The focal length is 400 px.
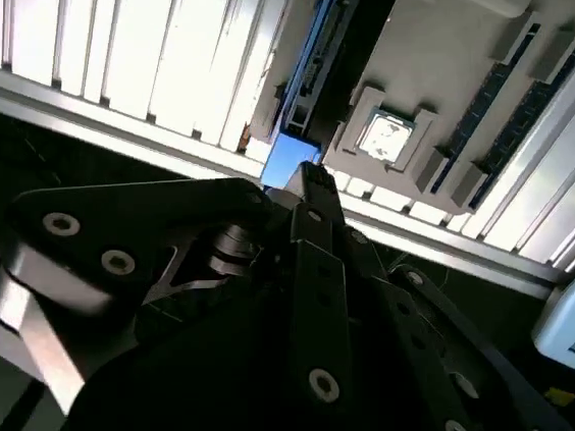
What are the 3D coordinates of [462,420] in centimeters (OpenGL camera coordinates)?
(3.1, -3.6, -7.1)

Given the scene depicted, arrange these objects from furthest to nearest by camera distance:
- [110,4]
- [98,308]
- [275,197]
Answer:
1. [110,4]
2. [275,197]
3. [98,308]

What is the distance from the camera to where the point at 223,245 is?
0.110 m

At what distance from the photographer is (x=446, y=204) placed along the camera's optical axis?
1.181ft

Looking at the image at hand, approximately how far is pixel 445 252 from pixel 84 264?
1.238ft

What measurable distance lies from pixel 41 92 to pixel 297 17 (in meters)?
0.216

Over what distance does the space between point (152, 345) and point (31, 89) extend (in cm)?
34.3

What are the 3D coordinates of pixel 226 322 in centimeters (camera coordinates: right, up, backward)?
(-1.2, -2.1, -7.8)

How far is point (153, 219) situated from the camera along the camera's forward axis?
87 mm

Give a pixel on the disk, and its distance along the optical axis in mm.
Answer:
(288, 162), 184 mm

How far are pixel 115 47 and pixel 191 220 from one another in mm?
276

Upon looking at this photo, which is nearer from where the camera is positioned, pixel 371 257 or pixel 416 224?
pixel 371 257

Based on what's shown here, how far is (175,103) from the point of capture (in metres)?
0.330

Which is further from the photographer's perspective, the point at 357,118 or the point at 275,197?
the point at 357,118

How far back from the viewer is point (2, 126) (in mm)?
1195

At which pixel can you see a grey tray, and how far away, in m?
[433,71], 0.308 m

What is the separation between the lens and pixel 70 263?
6.7cm

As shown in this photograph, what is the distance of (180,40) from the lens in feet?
1.007

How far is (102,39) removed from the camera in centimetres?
30.7
